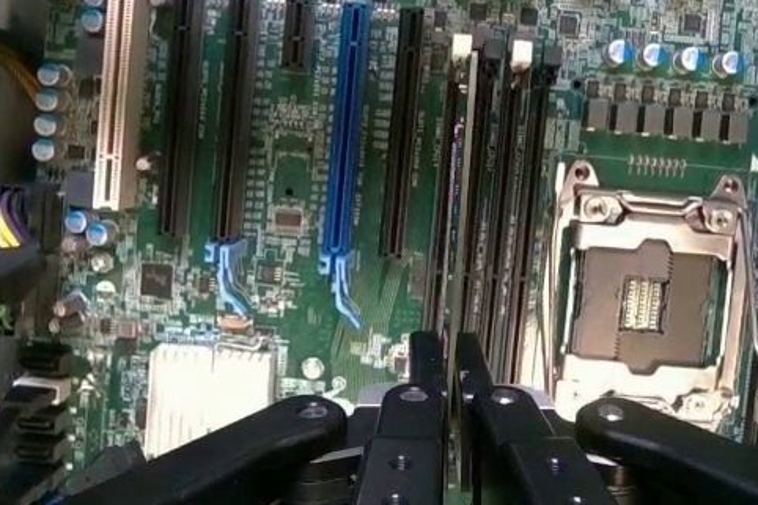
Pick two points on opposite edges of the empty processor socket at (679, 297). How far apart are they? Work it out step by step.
Real size ~ 6.9 cm
Edges: (565, 290), (744, 302)
Size in the image = sqrt((744 - 565)**2 + (302 - 290)**2) = 179 px
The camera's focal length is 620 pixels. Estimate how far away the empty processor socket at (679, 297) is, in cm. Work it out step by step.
Depth = focal length * real size / size in the image = 620 * 6.9 / 179 = 23.9 cm
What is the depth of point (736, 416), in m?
0.233
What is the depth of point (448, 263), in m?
0.230
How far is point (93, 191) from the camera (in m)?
0.225
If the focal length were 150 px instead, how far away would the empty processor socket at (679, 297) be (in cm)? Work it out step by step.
Depth = focal length * real size / size in the image = 150 * 6.9 / 179 = 5.8 cm
